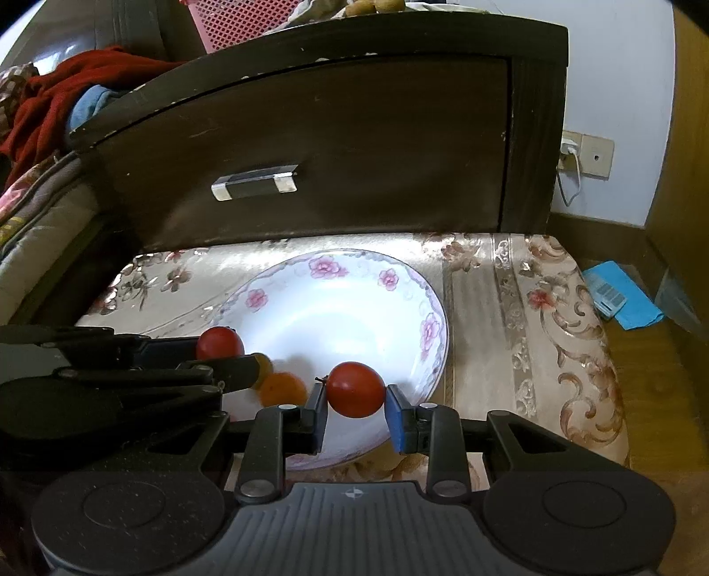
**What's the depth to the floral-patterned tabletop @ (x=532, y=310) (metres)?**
Estimated at 0.229 m.

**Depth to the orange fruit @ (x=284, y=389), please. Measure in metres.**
About 0.195 m from the camera.

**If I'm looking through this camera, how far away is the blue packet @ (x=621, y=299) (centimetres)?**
Close to 53.9 cm.

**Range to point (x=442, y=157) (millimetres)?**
Its depth is about 239 mm.

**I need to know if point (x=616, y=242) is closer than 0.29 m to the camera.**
no

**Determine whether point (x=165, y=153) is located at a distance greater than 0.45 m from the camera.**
no

